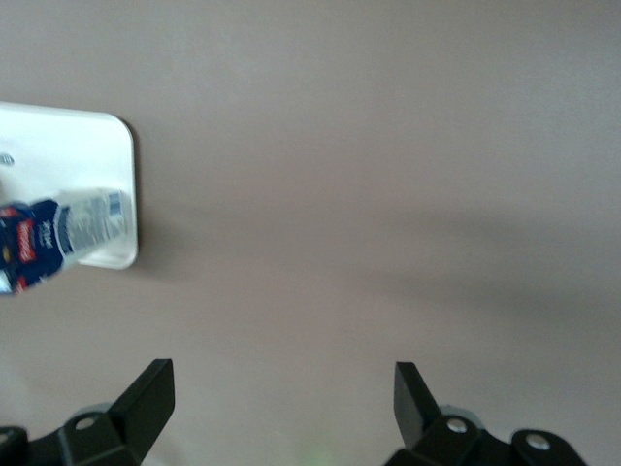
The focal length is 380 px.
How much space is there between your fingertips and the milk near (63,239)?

About 416 millimetres

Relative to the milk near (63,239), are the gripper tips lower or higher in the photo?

Lower

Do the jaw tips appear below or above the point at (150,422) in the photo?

Above

